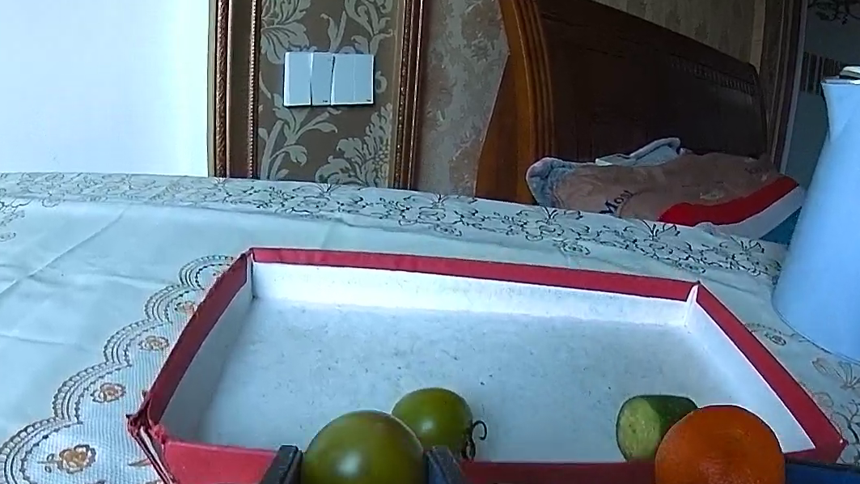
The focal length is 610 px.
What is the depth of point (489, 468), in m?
0.216
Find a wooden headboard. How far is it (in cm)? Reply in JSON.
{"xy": [596, 81], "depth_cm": 131.4}
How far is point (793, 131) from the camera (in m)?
2.798
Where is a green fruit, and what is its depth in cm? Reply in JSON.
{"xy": [362, 464], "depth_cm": 13.8}
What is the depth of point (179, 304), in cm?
38.7
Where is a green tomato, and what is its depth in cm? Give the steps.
Pixel: (439, 418)
Endpoints: (392, 410), (473, 427)
Apparent span = sqrt((473 - 392)^2 + (427 - 410)^2) = 83 px
True span ≈ 3.5 cm
Distance = focal length * true span / apparent span = 610 * 3.5 / 83 = 25.7 cm
